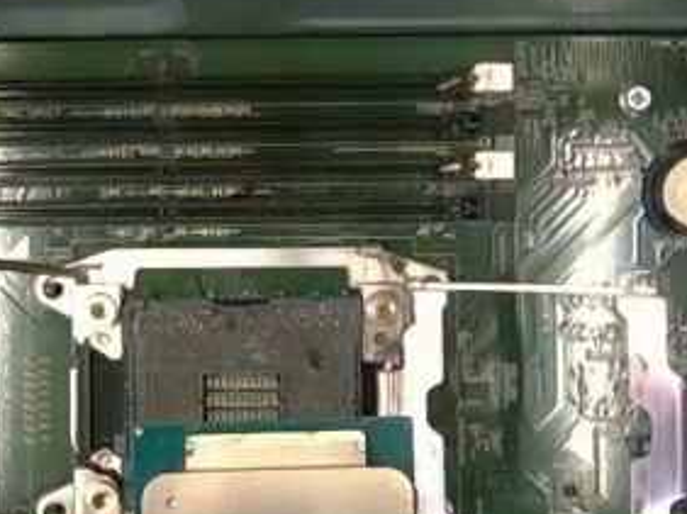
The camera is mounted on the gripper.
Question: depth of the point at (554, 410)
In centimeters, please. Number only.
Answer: 25.1

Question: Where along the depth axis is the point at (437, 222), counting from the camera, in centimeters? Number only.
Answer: 24.6

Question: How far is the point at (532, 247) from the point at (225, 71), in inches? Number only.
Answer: 3.5

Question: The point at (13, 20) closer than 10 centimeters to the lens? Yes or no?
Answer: No

